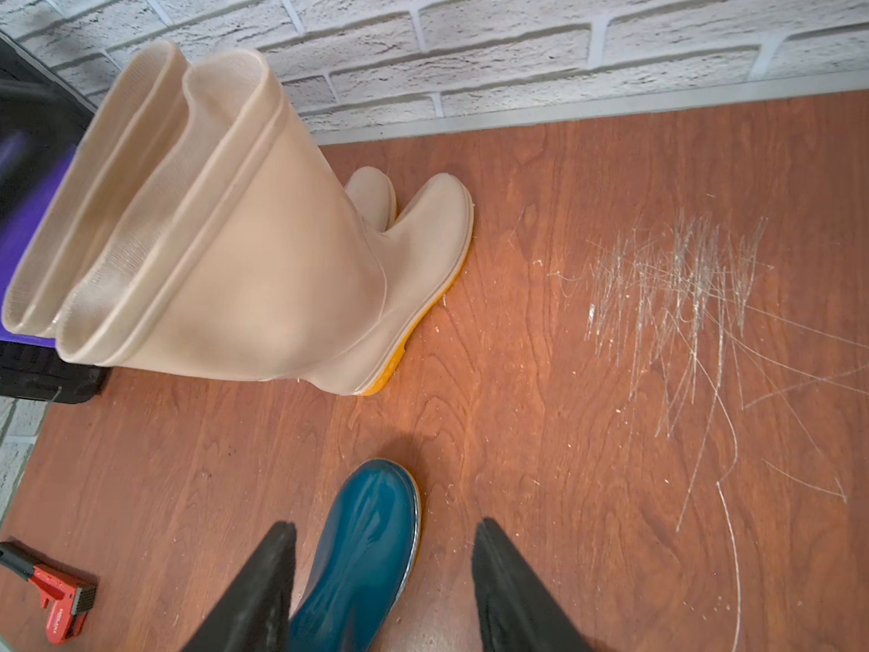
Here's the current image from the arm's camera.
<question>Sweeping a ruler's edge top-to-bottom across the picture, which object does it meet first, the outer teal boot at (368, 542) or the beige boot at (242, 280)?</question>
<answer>The beige boot</answer>
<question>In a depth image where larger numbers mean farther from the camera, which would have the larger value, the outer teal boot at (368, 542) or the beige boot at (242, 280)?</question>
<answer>The outer teal boot</answer>
